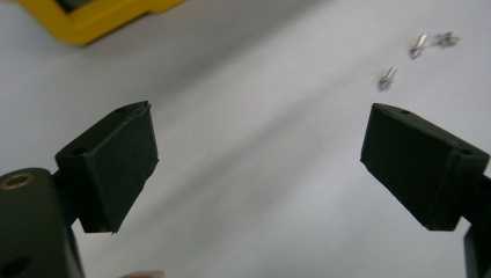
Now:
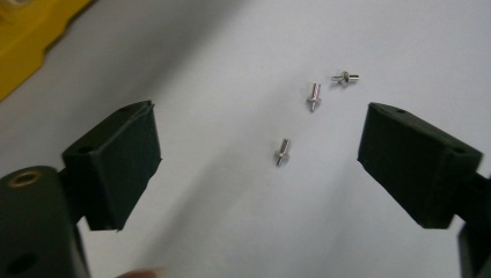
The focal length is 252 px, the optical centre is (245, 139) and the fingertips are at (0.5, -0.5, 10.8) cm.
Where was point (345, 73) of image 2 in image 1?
[449, 33]
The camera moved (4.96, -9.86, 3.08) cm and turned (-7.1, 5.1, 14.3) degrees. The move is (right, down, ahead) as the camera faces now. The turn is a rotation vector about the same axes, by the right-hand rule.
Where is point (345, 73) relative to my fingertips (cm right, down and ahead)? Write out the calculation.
Same point in image 1: (449, 33)
Lens distortion: small
With the camera's turn undone = (449, 33) rotated by (7.1, -5.1, -14.3) degrees = (392, -44)
Disparity in y = -44 - 73 = -117 px
Pixels from centre = -44 - 139 = -183 px
Depth = (focal length * move down - pixels from centre * move ahead) / disparity = (252 * (-9.86) - (-183) * 3.08) / (-117) = (-2484.72 - (-563.64)) / (-117) = -1921.08 / (-117) = 16.4 cm
Right of the camera = (x - centre x) * depth / focal length = (345 - 245) * 16.4 / 252 = 6.5 cm
Down from the camera = (y - centre y) * depth / focal length = (73 - 139) * 16.4 / 252 = -4.3 cm
Offset = (right, down, depth) - fingertips = (6.5, -4.3, 16.4) - (0.5, -0.5, 10.8) = (6.0, -3.8, 5.6) cm
Is that point where the fingertips would close? no
